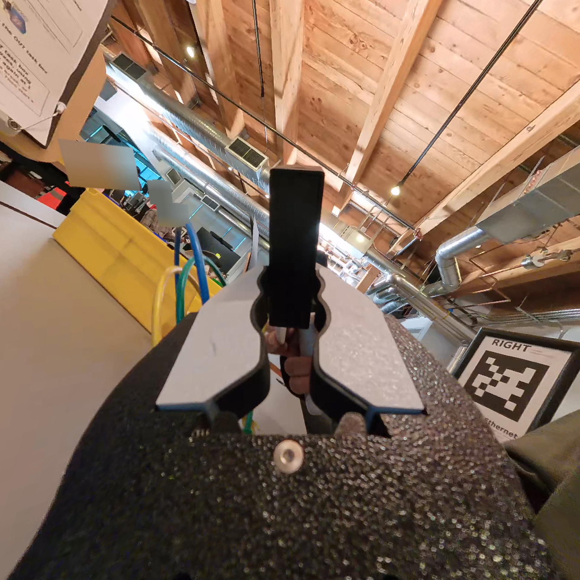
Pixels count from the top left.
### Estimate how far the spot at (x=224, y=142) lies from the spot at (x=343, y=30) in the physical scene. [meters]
2.38

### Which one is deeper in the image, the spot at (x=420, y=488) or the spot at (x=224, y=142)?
spot at (x=224, y=142)

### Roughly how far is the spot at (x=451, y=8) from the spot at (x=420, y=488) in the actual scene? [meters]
3.00

